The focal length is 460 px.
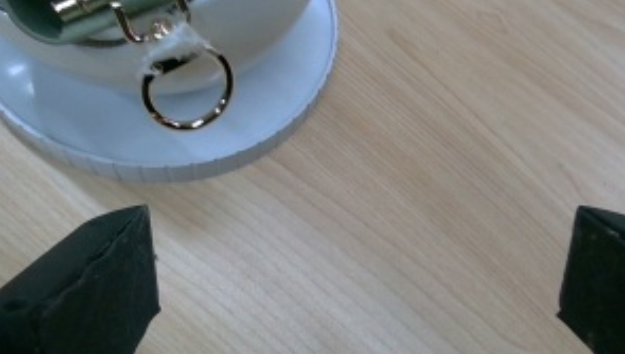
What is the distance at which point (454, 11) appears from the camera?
27.1 cm

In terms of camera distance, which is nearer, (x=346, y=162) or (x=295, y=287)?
(x=295, y=287)

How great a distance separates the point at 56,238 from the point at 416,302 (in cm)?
15.0

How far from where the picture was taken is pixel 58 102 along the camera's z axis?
0.191 metres

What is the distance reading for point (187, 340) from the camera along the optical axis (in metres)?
0.175

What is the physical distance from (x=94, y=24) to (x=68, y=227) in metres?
0.094

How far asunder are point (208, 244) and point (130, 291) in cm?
11.2

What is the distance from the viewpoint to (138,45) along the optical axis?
0.127 meters

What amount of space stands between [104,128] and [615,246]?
180 millimetres

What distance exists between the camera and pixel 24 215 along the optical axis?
0.601 feet

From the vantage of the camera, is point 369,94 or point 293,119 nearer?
point 293,119

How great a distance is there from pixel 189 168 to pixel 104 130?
0.038 m

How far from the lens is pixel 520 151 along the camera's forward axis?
0.782 feet

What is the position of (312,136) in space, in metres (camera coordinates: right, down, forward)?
(0.000, -0.019, 0.220)

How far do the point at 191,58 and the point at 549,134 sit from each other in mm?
198

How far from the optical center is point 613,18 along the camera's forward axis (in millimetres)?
294

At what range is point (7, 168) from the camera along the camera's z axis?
0.190 meters

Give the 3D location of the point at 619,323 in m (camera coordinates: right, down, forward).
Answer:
(0.052, 0.025, 0.076)

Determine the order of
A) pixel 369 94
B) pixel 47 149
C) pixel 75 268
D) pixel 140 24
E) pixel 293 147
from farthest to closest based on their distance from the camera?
1. pixel 369 94
2. pixel 293 147
3. pixel 47 149
4. pixel 140 24
5. pixel 75 268

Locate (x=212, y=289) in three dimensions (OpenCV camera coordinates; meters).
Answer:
(-0.040, 0.045, 0.184)

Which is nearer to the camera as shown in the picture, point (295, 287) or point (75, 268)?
point (75, 268)

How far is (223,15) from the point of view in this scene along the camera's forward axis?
136 millimetres

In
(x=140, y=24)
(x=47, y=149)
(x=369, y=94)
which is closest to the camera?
(x=140, y=24)
